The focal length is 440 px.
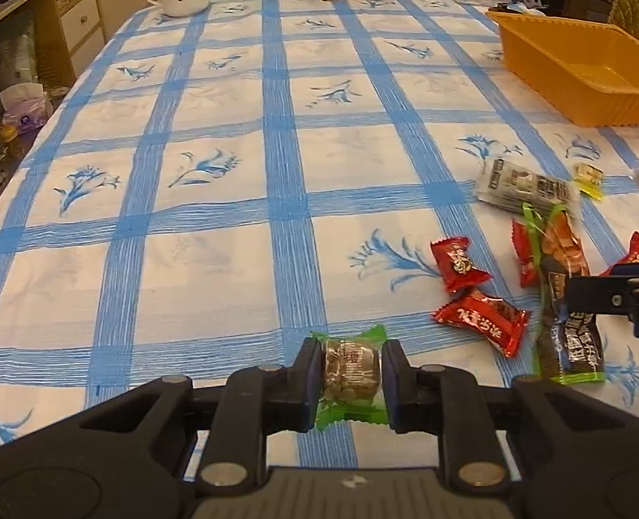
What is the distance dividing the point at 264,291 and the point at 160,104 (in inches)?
10.99

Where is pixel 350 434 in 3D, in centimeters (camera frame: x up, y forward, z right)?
(-8.9, 21.0, 1.5)

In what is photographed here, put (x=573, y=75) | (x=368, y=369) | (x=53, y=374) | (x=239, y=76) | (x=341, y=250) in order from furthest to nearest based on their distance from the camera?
(x=239, y=76) → (x=573, y=75) → (x=341, y=250) → (x=53, y=374) → (x=368, y=369)

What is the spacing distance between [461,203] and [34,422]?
0.333 m

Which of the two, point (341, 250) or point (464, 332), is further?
point (341, 250)

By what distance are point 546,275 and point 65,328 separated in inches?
11.96

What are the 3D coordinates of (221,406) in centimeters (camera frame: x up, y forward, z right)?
(-2.9, 8.4, -2.0)

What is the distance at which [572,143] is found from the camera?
15.20 inches

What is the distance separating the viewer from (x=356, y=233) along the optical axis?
0.302 metres

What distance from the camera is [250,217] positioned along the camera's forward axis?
1.028ft

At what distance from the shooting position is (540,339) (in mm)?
231

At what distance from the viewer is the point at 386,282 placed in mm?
275

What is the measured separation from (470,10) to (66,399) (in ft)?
2.657

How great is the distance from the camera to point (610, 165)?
36.4cm

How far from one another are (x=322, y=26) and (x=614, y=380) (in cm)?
57.6

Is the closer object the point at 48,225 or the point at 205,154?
the point at 48,225

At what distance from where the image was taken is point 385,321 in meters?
0.256

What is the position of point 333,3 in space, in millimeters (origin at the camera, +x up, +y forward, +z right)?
(432, 655, 18)

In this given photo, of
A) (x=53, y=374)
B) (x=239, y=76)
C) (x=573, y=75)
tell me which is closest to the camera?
(x=53, y=374)

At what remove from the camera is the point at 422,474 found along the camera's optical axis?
0.199 feet

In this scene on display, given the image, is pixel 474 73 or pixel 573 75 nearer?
pixel 573 75

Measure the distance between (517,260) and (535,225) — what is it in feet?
0.149

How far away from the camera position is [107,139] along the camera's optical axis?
1.271 ft
